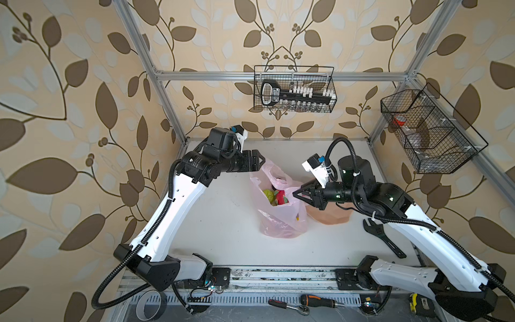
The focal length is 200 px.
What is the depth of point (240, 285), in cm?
74.5
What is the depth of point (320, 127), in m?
1.199
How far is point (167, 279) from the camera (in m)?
0.434
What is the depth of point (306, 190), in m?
0.568
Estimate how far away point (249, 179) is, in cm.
70.1
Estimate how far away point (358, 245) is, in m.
0.891
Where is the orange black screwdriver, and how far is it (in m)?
(306, 299), 0.687 m
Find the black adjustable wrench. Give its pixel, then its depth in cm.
(372, 229), 86.8 cm
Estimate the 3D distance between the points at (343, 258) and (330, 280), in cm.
10.4
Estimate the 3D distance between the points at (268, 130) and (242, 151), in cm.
63.8
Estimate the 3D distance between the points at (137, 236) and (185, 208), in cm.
10.3
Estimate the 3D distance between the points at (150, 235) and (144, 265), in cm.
5.3
